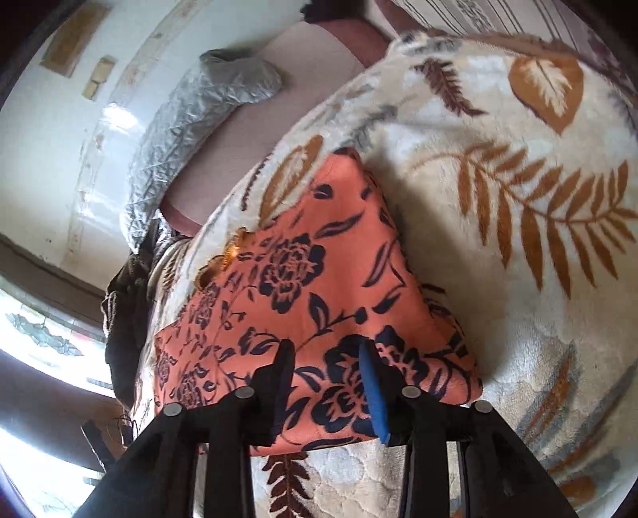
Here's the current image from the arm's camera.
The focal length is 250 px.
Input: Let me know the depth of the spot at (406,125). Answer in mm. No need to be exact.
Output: 214 mm.
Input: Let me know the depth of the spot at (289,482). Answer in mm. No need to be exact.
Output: 152 mm.
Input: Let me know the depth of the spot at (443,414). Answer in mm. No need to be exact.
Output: 64 mm.
